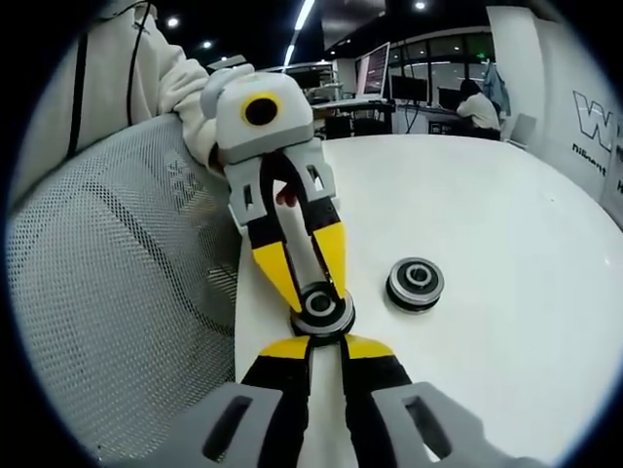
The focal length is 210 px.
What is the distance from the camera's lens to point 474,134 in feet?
4.437

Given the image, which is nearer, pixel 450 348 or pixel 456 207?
pixel 450 348

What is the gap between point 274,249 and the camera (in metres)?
0.129

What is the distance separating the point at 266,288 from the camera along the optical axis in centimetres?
16.9

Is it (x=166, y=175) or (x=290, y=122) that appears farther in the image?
(x=166, y=175)

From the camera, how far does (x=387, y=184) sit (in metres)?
0.292

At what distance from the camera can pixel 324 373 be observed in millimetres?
108

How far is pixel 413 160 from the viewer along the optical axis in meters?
0.373

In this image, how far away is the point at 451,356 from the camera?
100 mm

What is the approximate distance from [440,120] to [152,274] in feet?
7.497

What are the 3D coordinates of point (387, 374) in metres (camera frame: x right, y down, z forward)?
(0.027, 0.054, 0.067)

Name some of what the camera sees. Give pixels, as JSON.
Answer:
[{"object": "black ring", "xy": [322, 327]}]

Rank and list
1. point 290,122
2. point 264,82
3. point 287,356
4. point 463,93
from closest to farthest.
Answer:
point 287,356 → point 264,82 → point 290,122 → point 463,93

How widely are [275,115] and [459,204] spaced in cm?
25.1

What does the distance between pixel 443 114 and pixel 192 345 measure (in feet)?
7.546

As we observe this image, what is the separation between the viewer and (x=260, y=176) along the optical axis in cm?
15.4

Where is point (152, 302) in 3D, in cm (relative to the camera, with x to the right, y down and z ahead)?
(-12.4, 4.6, 11.2)
